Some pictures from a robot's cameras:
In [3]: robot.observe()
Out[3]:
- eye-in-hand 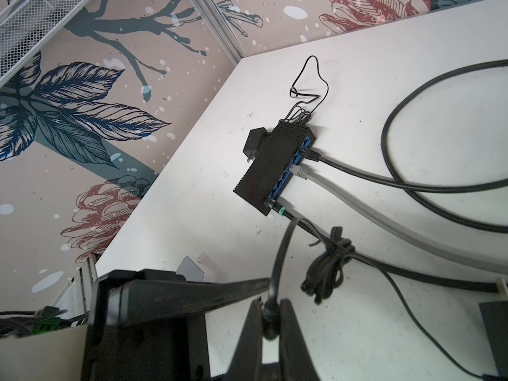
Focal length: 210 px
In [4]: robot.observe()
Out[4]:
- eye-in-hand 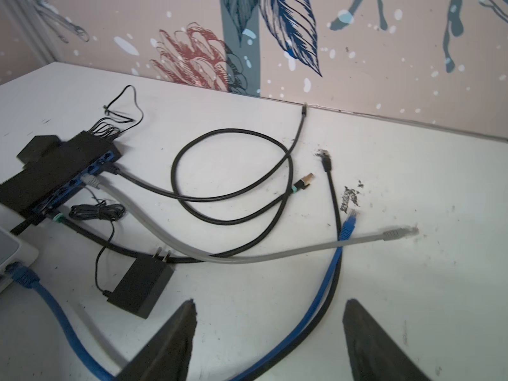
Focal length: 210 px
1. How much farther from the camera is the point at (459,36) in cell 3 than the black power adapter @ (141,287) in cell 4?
4.4 centimeters
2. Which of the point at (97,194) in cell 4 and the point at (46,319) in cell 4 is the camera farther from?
The point at (97,194) in cell 4
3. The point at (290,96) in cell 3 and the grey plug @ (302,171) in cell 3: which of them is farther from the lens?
The point at (290,96) in cell 3
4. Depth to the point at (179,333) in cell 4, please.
8.0 centimeters
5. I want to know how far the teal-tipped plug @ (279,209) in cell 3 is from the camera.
29.5 centimeters
